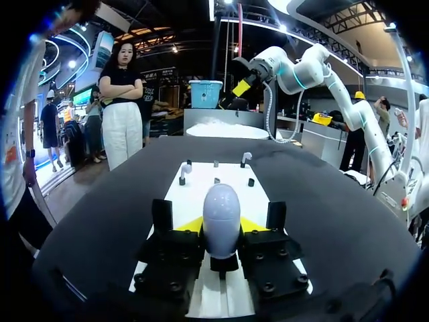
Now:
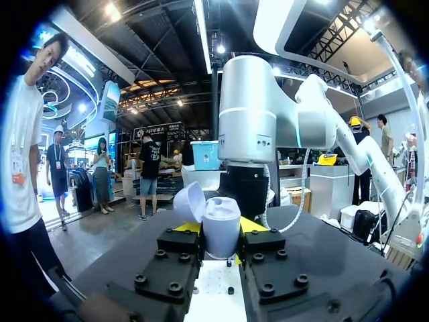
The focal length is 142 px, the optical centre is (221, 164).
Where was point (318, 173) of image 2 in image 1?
[311, 129]
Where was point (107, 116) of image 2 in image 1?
[100, 65]
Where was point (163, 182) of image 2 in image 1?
[155, 124]
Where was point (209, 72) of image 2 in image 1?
[212, 19]
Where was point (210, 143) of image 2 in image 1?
[209, 82]
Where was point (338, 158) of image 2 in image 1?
[332, 121]
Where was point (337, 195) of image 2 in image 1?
[327, 155]
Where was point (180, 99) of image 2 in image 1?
[175, 46]
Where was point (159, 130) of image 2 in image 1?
[151, 76]
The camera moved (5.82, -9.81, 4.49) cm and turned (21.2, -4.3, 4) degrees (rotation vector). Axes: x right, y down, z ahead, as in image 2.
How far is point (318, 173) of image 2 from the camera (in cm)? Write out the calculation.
Same point in image 1: (311, 129)
Lens distortion: too large to triangulate
Estimated depth ~ 183.0 cm
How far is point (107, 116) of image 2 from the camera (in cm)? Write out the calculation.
Same point in image 1: (100, 65)
Lens distortion: too large to triangulate
Estimated depth ~ 240.3 cm
